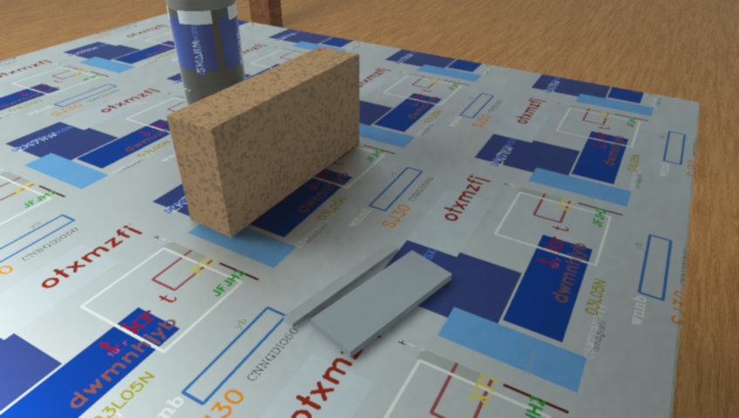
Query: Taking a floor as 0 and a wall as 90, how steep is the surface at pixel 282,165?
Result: about 90°
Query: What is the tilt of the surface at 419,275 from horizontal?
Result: about 0°
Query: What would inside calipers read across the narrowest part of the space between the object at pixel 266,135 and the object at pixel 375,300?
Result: about 4.1 in
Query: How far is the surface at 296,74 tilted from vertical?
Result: about 90°
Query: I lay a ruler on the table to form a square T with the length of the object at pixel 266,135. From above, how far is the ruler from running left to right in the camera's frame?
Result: about 31°
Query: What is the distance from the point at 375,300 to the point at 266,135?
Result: about 5.7 in
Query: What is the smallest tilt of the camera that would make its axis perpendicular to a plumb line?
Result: about 35°
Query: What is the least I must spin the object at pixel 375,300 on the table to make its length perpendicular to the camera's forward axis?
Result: about 45°
